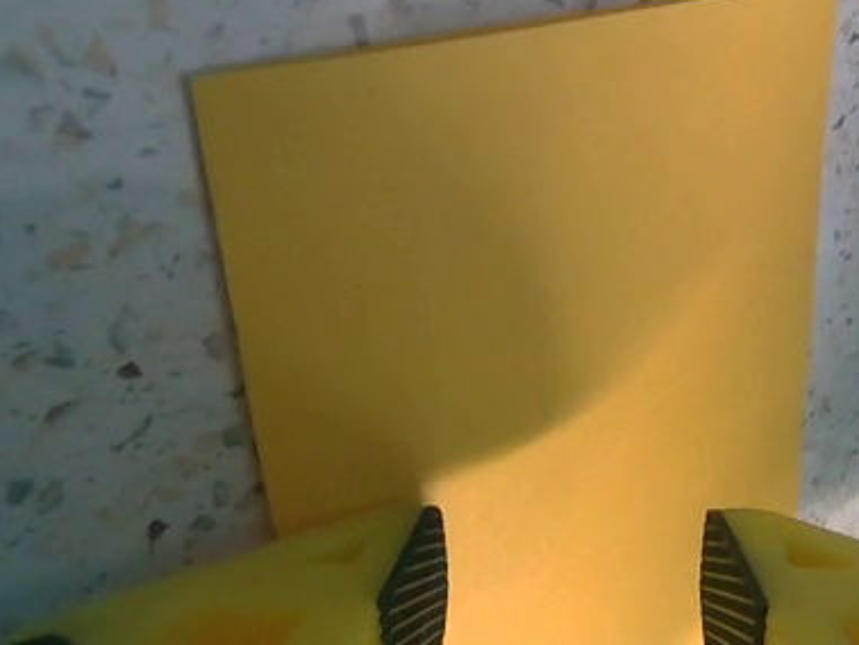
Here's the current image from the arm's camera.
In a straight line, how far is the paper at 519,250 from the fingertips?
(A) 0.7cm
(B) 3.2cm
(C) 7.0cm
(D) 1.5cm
B
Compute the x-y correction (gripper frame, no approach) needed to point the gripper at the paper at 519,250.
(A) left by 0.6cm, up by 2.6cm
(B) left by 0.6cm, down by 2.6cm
A
